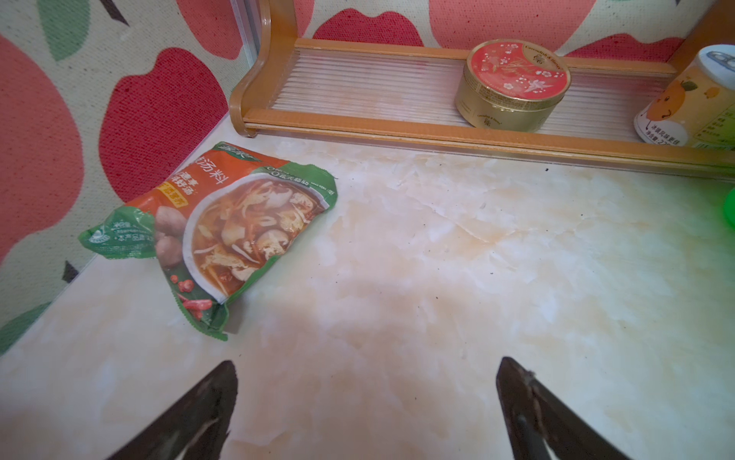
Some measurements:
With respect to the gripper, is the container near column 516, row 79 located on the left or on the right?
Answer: Right
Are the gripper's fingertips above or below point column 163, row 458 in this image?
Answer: Above
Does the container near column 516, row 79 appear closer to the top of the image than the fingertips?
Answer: Yes
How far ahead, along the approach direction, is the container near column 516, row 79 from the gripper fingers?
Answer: About 21.3 centimeters
